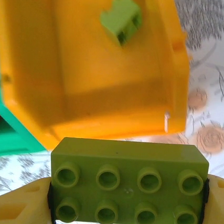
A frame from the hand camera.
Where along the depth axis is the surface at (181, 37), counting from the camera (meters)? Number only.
0.118
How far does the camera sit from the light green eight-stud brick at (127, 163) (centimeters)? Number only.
8.0
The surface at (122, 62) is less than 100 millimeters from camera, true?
No.
